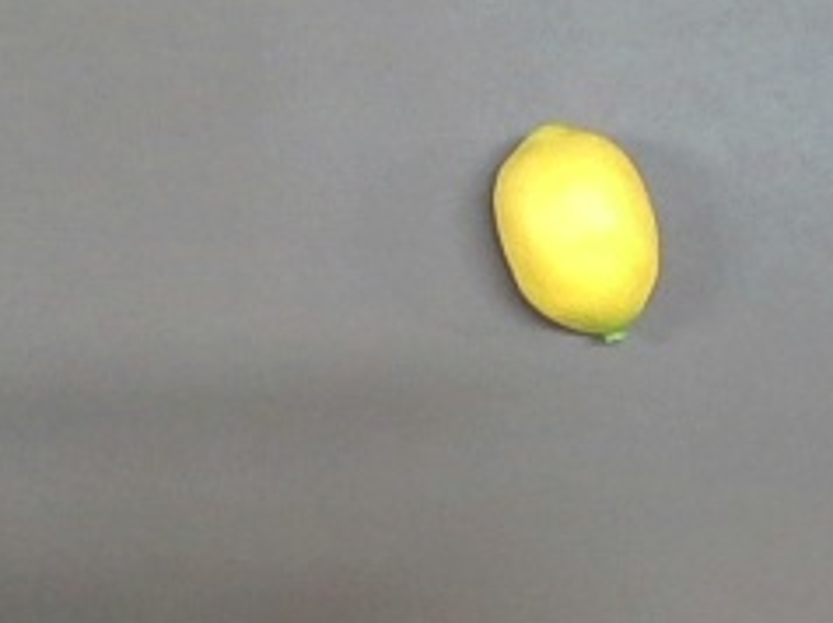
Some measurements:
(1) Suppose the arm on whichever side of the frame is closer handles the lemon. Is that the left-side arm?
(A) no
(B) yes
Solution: A
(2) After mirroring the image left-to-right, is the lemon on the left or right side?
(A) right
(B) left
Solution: B
